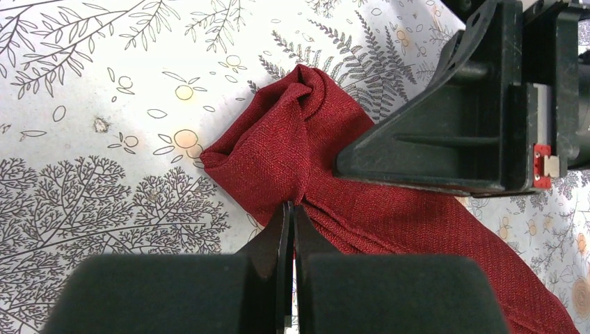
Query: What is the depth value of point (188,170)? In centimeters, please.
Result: 15 centimeters
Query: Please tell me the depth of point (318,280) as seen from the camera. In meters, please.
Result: 0.03 meters
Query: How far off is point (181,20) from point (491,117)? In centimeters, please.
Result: 17 centimeters
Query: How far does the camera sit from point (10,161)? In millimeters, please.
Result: 119 millimeters
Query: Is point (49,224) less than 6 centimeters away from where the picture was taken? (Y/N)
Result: N
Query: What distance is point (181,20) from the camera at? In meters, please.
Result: 0.16 meters
